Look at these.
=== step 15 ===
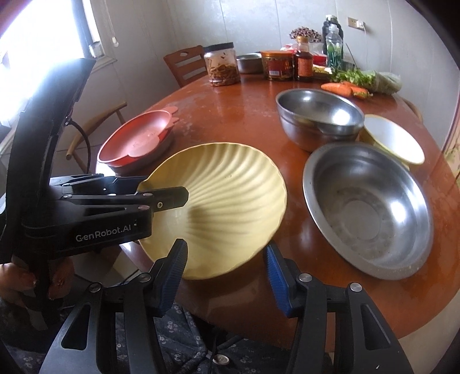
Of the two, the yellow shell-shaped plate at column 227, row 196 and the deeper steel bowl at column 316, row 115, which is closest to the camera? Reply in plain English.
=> The yellow shell-shaped plate is in front.
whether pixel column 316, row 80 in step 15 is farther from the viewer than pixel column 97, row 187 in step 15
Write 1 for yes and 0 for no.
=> 1
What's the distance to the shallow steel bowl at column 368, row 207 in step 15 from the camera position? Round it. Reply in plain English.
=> Maybe 0.15 meters.
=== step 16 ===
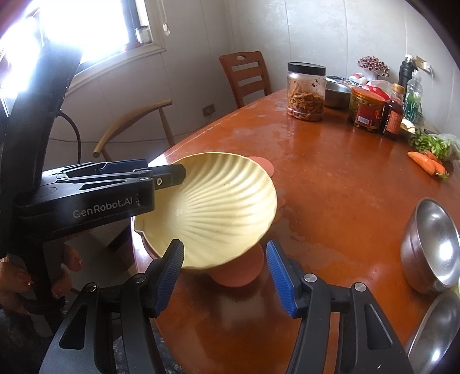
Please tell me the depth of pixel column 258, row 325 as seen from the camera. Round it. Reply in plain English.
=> That's 0.13 meters.
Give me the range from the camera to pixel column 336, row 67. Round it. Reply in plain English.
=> 0.73 meters from the camera.
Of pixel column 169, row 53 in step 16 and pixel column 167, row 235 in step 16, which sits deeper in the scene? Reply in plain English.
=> I think pixel column 169, row 53 in step 16.
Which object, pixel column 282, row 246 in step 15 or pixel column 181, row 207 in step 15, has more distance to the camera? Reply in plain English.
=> That's pixel column 181, row 207 in step 15.
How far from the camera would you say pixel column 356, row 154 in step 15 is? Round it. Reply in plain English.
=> It's about 0.15 meters away.
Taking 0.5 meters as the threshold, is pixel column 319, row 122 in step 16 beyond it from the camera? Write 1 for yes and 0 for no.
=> 0
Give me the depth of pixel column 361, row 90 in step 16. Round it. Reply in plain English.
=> About 0.30 meters from the camera.
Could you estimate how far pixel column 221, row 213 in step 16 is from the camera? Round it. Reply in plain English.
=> That's 0.19 meters.
